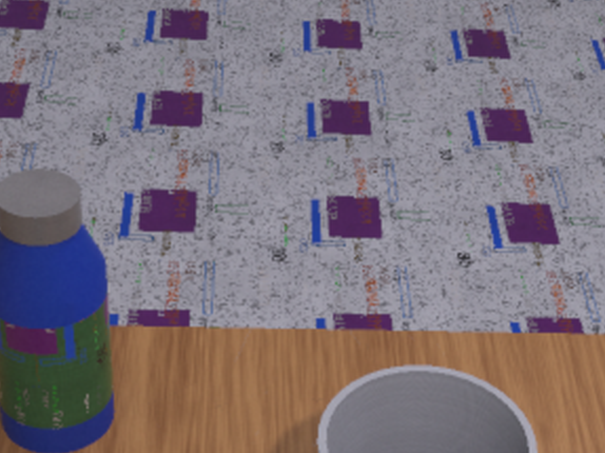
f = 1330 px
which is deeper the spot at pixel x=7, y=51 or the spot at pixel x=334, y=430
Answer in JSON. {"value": "spot at pixel x=7, y=51"}
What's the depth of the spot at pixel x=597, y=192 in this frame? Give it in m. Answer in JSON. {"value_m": 1.86}
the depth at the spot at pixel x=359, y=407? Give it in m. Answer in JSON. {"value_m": 0.50}
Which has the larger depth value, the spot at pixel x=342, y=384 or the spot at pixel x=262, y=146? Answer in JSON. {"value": "spot at pixel x=262, y=146"}
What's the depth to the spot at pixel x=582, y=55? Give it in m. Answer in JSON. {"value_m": 2.16}
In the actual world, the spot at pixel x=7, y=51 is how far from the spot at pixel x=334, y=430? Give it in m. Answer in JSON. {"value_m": 1.65}
